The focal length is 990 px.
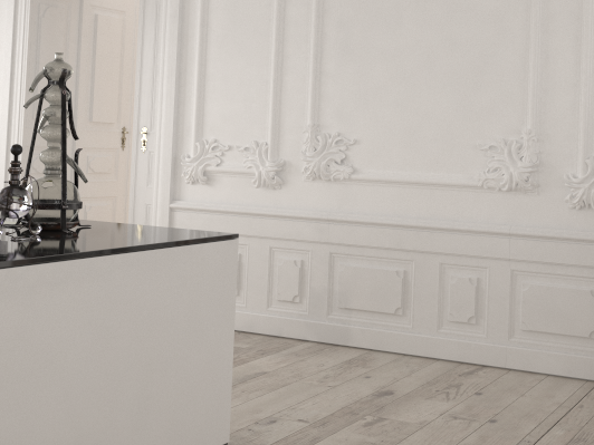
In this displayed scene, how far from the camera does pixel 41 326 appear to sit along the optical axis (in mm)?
2930

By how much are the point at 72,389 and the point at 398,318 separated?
322 cm

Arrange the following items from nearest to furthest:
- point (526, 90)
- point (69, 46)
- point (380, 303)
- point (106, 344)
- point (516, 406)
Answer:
point (106, 344) < point (516, 406) < point (526, 90) < point (380, 303) < point (69, 46)

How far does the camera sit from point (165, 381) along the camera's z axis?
348 centimetres

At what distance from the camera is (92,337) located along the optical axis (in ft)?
10.3

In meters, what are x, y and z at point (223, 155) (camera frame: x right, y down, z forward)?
(-0.48, -0.45, 6.57)

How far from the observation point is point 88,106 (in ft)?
26.3

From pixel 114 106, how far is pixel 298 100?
8.10ft

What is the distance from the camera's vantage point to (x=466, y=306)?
19.0 feet

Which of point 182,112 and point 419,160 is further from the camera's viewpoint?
point 182,112

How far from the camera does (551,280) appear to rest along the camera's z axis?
18.2 feet

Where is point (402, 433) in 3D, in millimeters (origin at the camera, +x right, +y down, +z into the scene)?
(461, 908, 4404)

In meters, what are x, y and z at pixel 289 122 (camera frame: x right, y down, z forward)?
(-0.05, -0.64, 6.32)

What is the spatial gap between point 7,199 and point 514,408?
8.80 feet

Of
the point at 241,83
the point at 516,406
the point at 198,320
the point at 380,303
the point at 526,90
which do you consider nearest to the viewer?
the point at 198,320

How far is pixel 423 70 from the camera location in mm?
5850

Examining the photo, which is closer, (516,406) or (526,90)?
(516,406)

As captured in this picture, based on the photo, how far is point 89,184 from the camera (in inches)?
319

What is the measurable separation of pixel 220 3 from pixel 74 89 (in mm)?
1903

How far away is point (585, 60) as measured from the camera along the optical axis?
5349 millimetres

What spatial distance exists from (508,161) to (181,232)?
2.48 meters

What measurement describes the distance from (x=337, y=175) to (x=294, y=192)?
1.13 ft

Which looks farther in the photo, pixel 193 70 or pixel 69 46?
pixel 69 46
